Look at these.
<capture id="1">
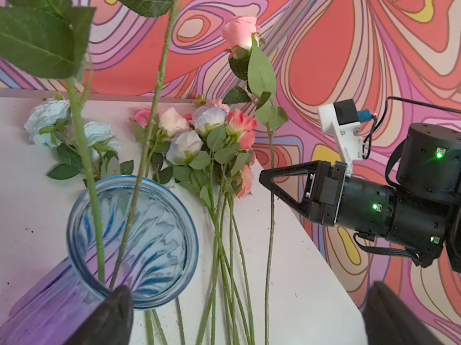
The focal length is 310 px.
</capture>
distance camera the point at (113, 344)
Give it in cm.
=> Roughly 9.0 cm.
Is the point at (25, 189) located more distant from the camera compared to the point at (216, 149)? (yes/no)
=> no
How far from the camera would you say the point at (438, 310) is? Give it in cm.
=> 68.3 cm.
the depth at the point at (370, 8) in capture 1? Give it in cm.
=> Its depth is about 66.9 cm.
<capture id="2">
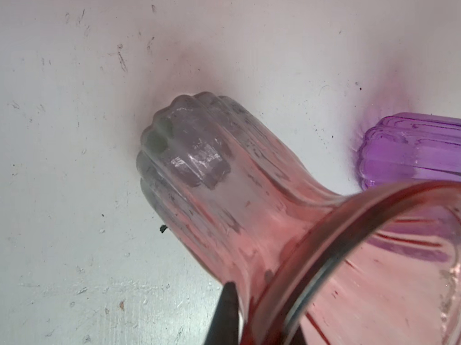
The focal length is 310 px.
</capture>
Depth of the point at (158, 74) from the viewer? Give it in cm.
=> Looks like 27.1 cm.
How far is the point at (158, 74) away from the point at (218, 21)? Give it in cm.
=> Estimated: 7.4 cm.
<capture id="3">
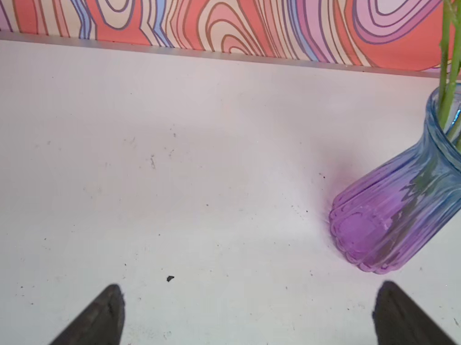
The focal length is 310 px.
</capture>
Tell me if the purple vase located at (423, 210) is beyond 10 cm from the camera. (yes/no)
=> yes
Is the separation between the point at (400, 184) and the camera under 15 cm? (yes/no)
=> no
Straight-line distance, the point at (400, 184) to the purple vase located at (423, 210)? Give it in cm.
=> I'd say 2.9 cm.
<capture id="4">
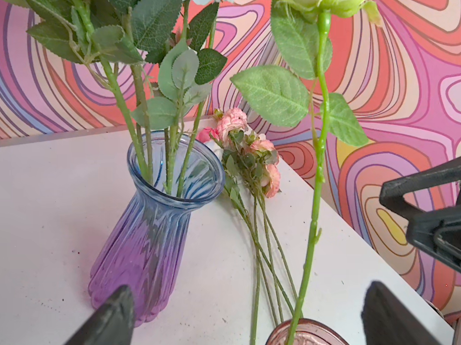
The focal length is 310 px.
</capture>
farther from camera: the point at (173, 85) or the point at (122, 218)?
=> Probably the point at (122, 218).
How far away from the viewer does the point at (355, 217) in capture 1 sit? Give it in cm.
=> 33.8 cm.
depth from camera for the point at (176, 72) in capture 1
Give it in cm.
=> Roughly 74.3 cm.
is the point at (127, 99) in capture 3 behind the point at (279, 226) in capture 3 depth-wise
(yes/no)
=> yes
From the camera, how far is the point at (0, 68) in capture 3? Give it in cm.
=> 46.9 cm from the camera.
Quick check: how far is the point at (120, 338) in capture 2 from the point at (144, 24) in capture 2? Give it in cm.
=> The distance is about 25.9 cm.
